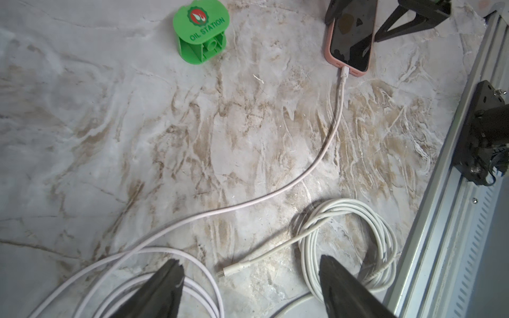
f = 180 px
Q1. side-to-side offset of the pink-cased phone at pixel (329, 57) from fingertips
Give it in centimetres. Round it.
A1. Probably 11 centimetres right.

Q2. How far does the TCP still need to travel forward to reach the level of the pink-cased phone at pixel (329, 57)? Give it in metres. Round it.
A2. 0.24 metres.

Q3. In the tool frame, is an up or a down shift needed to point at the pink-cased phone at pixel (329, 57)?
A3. It's up in the gripper's frame.

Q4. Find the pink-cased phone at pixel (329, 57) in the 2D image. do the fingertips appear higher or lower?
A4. In the 2D image, the fingertips appear lower than the pink-cased phone at pixel (329, 57).

